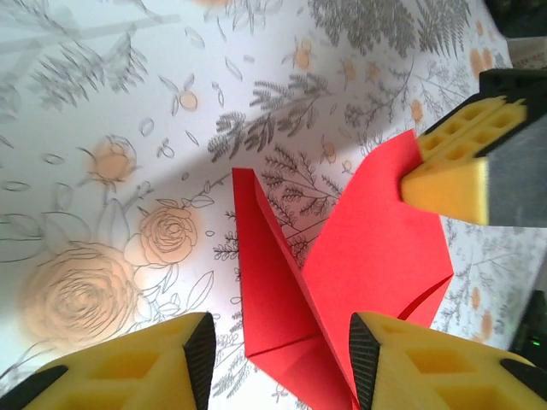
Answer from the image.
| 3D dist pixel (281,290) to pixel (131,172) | 9.4cm |
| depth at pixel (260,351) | 17.2cm |
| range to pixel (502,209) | 15.0cm |
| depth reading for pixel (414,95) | 29.9cm |
